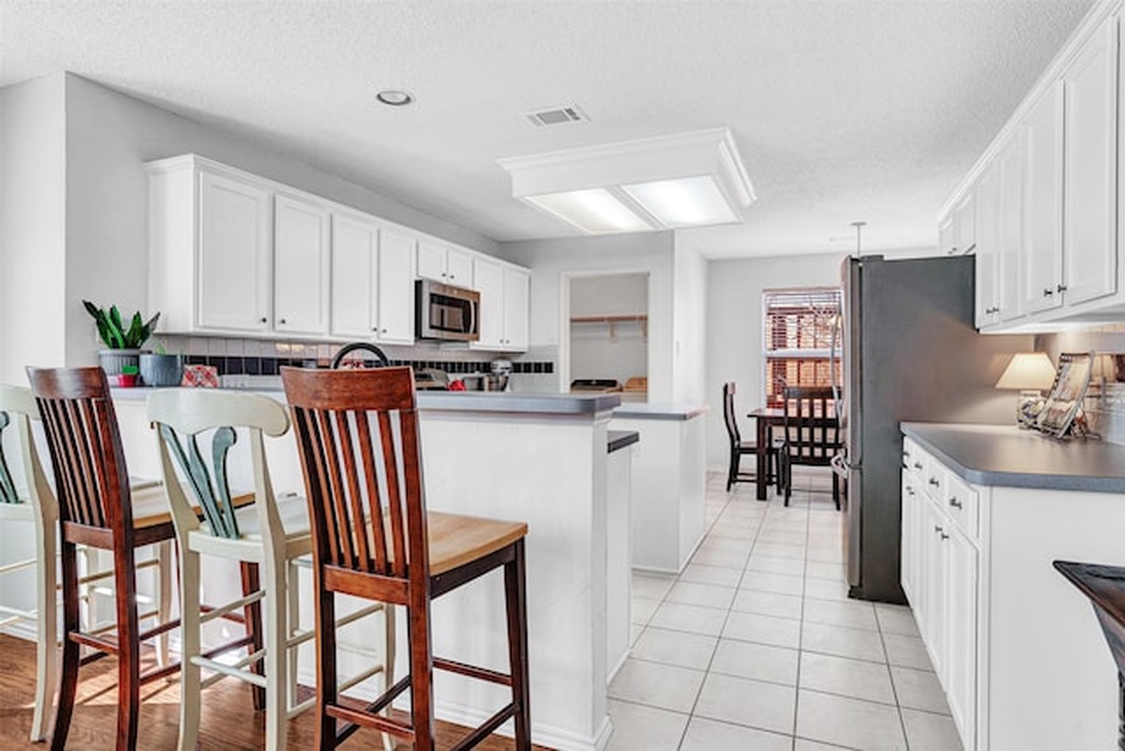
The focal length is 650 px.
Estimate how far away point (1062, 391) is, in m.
2.518
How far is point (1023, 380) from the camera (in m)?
2.840
